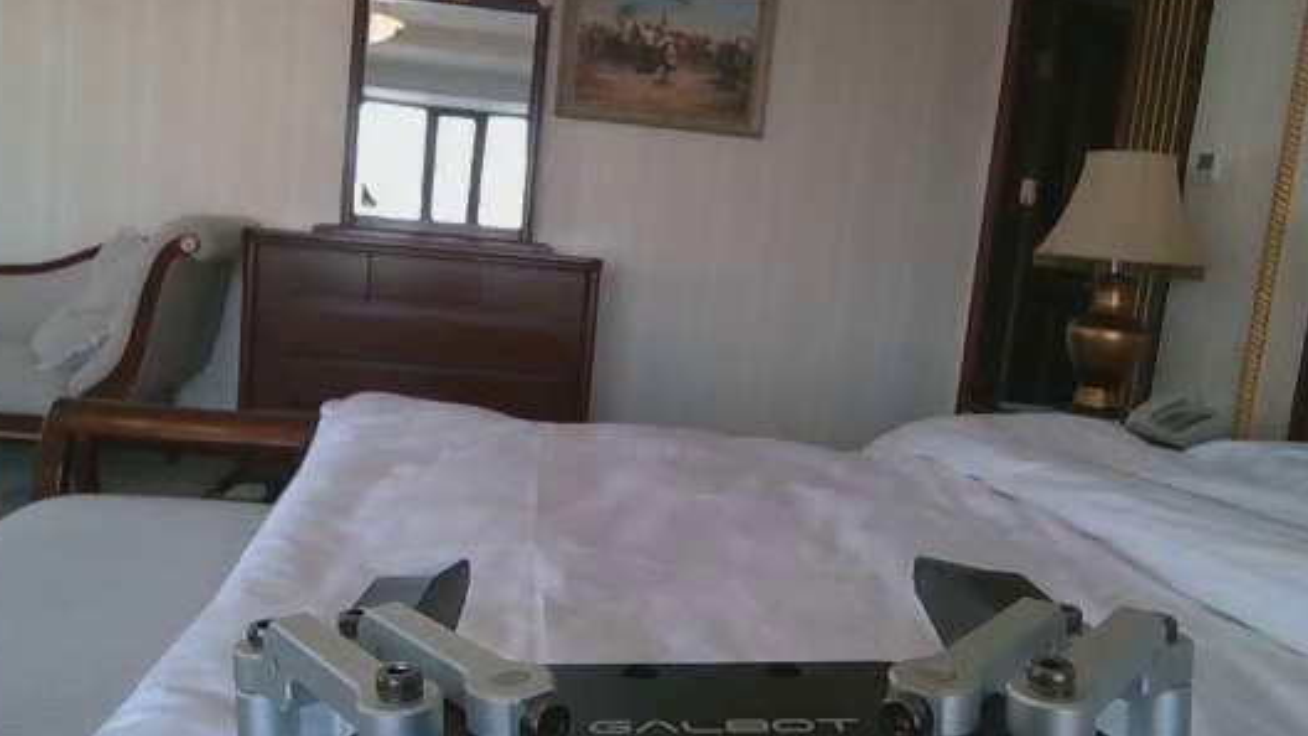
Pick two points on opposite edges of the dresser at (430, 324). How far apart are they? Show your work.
Physical span ~ 111.0 cm
Opposite edges: (243, 317), (592, 331)
Apparent span = sqrt((592 - 243)**2 + (331 - 317)**2) = 349 px
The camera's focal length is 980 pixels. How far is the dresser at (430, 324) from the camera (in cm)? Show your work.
Distance from the camera = focal length * physical span / apparent span = 980 * 111.0 / 349 = 311.7 cm
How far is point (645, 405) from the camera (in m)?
3.78
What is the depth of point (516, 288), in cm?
320.7
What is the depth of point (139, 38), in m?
3.37
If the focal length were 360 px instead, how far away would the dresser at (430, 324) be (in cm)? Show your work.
Distance from the camera = focal length * physical span / apparent span = 360 * 111.0 / 349 = 114.5 cm
